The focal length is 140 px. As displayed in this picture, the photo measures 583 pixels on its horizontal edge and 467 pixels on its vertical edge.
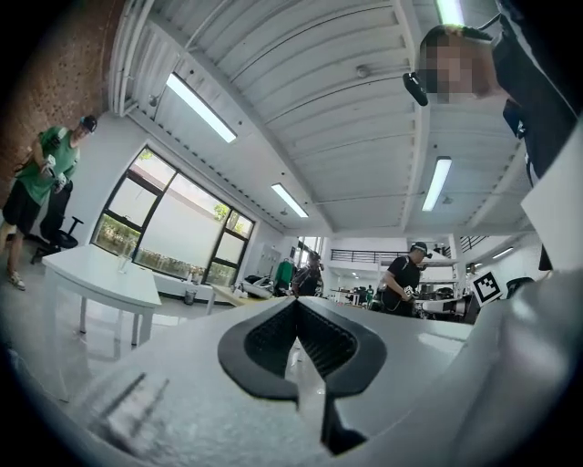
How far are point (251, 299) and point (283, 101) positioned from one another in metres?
2.308

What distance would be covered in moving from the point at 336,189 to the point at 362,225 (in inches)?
66.56

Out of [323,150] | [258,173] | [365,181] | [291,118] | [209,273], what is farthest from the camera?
[209,273]

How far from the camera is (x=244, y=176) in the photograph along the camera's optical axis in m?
2.814

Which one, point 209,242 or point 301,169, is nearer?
point 301,169

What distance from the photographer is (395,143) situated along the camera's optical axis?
138.0 cm

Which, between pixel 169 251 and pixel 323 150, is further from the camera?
pixel 169 251

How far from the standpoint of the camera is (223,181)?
2993mm

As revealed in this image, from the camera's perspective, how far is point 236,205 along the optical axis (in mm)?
3573

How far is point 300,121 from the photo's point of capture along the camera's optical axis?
150.4 cm

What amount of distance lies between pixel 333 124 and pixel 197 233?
340.6 centimetres

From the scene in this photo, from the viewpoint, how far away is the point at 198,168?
245.2 cm

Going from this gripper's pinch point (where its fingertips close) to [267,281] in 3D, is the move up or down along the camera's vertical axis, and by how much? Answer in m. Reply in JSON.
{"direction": "down", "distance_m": 0.633}

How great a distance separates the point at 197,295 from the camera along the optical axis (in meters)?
2.469

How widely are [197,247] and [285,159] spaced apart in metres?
2.751

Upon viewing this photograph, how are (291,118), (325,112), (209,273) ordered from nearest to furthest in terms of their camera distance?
(325,112) < (291,118) < (209,273)

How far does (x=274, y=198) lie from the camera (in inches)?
133.82

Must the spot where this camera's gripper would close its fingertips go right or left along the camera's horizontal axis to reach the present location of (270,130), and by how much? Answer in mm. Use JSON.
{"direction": "left", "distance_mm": 328}

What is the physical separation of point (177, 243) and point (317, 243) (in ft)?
16.214

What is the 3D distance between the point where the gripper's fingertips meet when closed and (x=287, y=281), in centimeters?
487.0

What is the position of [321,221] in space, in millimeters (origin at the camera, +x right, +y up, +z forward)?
(818, 221, 3914)

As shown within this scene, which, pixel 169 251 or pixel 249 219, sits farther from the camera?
pixel 249 219

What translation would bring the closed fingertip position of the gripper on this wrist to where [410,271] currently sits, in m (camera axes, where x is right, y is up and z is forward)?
(1.450, -0.475, 1.250)

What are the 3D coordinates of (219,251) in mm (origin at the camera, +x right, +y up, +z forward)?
(-1918, -586, 3305)

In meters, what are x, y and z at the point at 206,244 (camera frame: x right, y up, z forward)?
(-2.116, -0.395, 3.033)

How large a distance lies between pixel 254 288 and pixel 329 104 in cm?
227.4

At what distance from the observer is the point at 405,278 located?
1357mm
